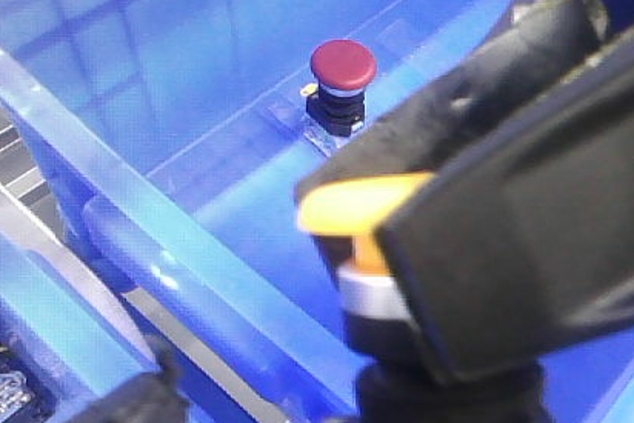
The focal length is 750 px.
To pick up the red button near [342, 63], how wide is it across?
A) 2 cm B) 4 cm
B
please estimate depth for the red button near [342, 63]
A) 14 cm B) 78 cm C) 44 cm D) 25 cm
C
